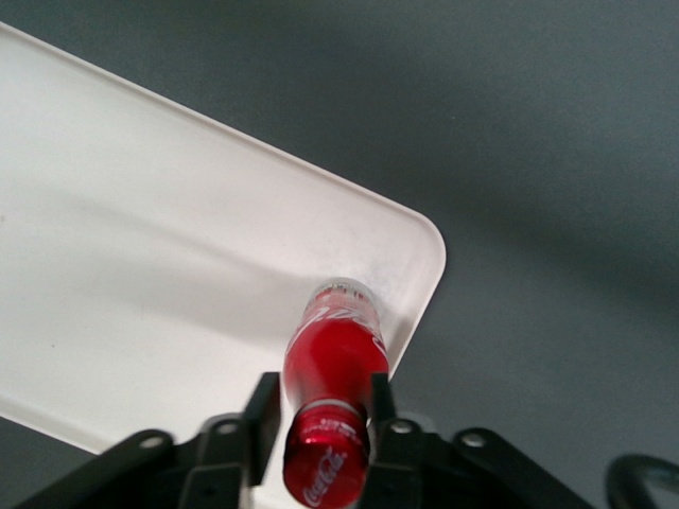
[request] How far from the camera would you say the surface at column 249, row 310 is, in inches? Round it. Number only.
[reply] 12
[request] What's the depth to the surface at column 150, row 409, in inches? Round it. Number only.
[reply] 12
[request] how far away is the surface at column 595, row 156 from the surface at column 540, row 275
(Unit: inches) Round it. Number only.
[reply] 4
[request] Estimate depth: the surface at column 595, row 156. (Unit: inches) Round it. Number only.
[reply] 12
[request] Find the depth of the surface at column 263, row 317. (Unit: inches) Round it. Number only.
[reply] 12
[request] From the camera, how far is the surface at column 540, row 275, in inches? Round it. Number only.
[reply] 12
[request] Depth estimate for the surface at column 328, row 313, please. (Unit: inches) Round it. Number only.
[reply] 8
